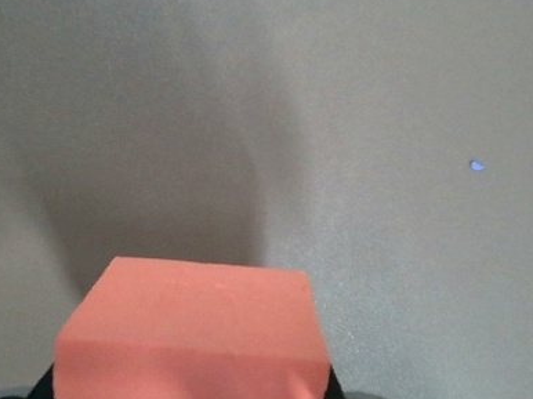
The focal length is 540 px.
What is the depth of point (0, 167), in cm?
20.4
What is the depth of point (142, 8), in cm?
19.5
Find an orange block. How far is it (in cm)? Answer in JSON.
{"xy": [191, 366], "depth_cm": 11.6}
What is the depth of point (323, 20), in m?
0.197
